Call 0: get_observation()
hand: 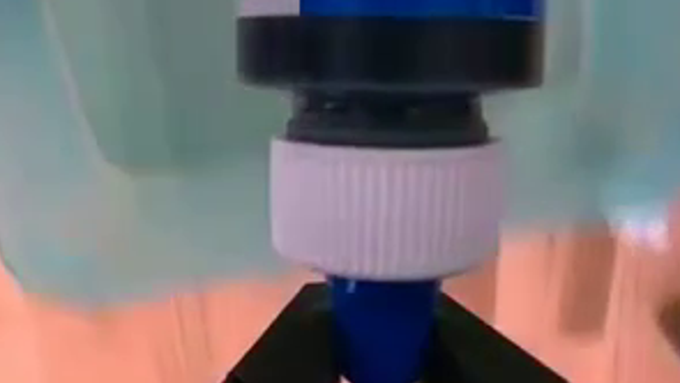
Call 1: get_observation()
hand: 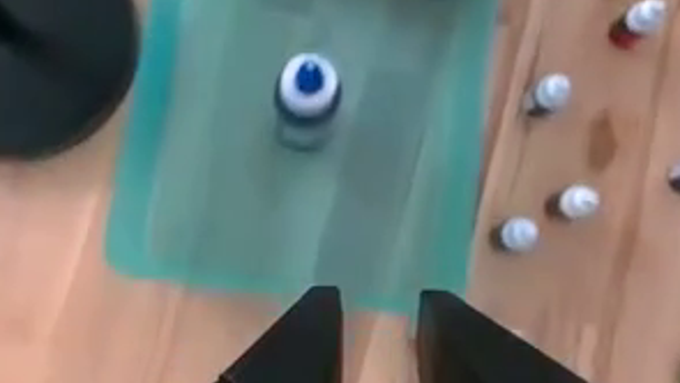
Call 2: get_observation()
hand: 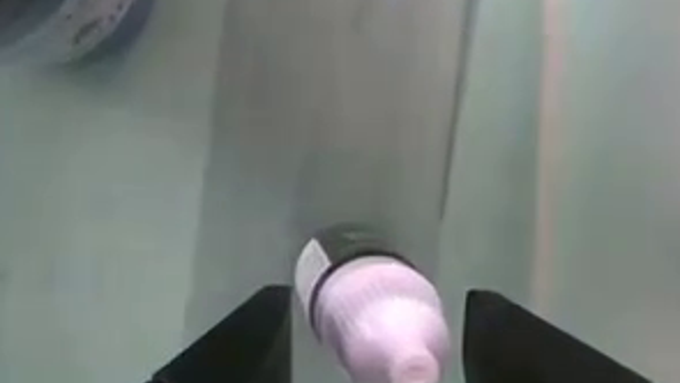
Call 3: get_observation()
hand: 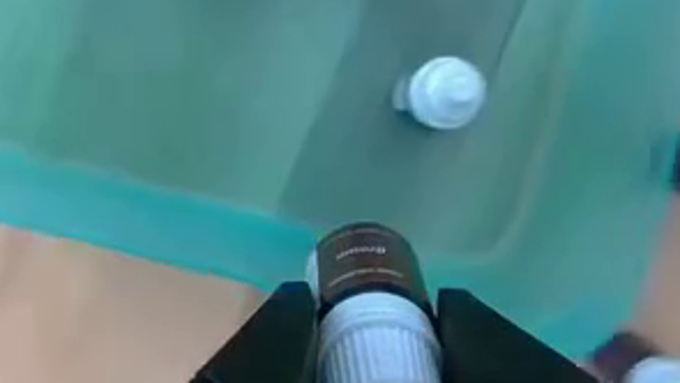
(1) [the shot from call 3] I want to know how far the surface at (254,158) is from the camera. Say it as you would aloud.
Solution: Twenty-two centimetres
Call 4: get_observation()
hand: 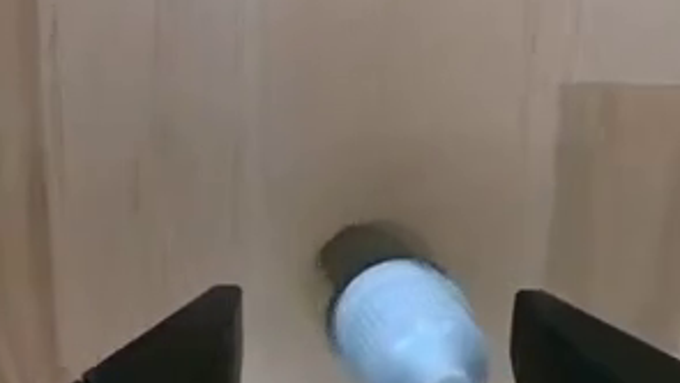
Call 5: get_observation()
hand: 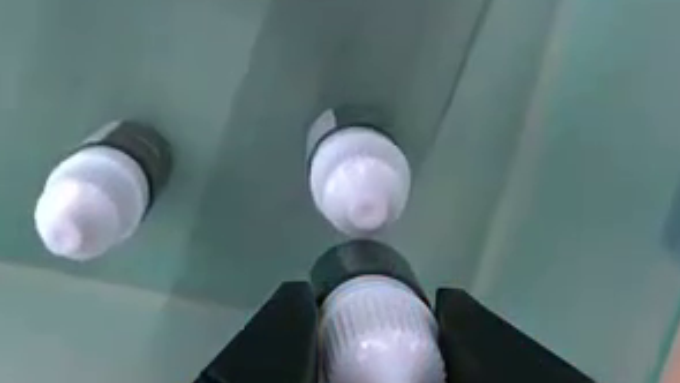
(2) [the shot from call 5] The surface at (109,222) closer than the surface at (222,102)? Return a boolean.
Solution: True
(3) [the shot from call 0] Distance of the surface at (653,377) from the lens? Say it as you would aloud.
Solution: Thirty centimetres
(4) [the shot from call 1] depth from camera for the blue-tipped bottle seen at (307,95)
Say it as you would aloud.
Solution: Thirty-six centimetres
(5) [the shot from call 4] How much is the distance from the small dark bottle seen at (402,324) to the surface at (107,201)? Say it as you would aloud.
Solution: Six centimetres
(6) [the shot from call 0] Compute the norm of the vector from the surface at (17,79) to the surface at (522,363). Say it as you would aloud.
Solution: Twenty-one centimetres
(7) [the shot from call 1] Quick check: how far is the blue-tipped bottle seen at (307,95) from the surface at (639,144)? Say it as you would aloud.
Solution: Twenty-three centimetres
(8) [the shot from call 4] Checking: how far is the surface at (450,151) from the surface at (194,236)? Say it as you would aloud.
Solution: Four centimetres
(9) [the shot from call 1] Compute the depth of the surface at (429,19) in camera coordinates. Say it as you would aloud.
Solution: Forty-seven centimetres
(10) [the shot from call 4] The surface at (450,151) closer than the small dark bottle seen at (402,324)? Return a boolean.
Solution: False
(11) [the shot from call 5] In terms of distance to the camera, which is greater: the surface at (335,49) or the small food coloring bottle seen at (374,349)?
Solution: The surface at (335,49)
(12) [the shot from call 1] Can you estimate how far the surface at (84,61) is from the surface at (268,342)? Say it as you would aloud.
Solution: Thirty-nine centimetres
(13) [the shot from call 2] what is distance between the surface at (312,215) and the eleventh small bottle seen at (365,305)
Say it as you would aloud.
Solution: Four centimetres
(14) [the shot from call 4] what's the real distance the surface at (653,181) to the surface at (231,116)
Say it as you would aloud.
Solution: Seven centimetres
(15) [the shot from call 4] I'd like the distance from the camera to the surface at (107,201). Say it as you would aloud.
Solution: Twelve centimetres
